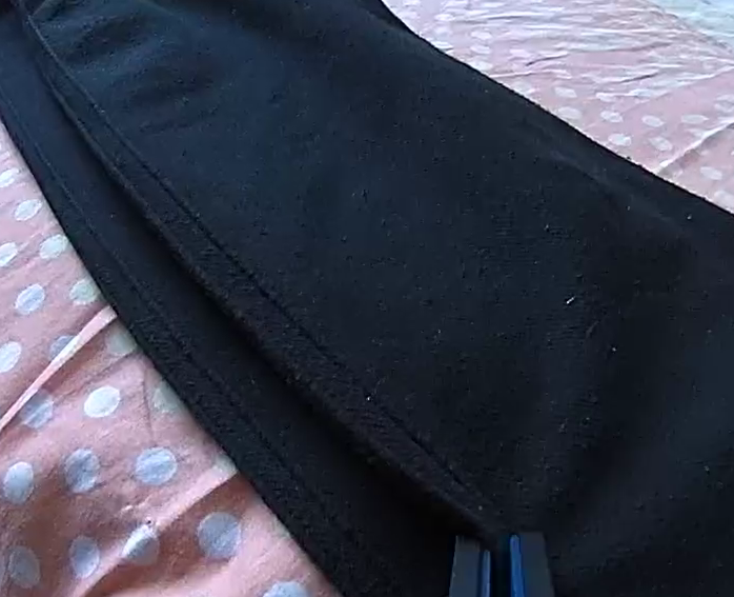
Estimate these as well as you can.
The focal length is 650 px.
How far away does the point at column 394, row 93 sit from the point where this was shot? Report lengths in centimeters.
21.5 cm
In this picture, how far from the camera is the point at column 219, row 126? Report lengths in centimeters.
21.4 cm
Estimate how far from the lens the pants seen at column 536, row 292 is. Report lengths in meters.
0.159 m
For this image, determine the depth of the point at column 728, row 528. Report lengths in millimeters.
118 mm
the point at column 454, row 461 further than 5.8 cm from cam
Yep
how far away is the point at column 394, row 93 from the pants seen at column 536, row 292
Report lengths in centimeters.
9.5 cm
